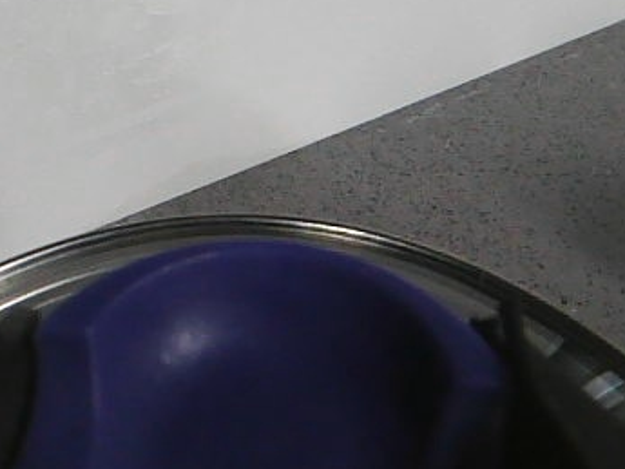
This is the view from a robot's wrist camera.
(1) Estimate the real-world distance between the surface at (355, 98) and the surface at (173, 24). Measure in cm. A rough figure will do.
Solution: ~13cm
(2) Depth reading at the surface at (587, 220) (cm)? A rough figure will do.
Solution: ~42cm
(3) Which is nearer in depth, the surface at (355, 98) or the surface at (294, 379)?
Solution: The surface at (294, 379)
